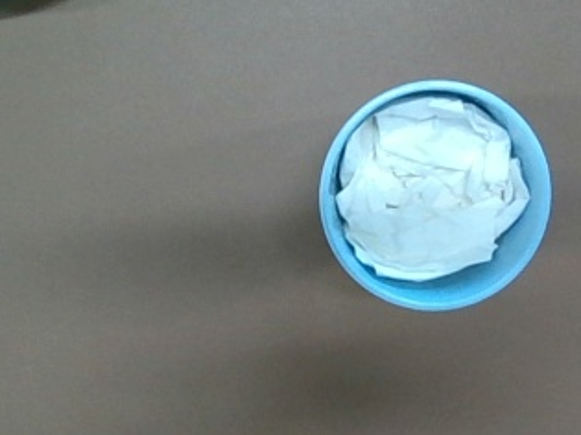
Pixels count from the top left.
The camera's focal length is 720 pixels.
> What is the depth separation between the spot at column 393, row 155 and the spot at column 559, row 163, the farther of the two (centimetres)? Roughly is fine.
Approx. 6 cm.
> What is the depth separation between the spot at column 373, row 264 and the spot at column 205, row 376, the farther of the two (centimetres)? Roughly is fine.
Approx. 11 cm.
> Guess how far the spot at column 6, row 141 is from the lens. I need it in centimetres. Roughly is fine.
Approx. 35 cm.
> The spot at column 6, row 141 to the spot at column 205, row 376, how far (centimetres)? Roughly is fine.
Approx. 15 cm.
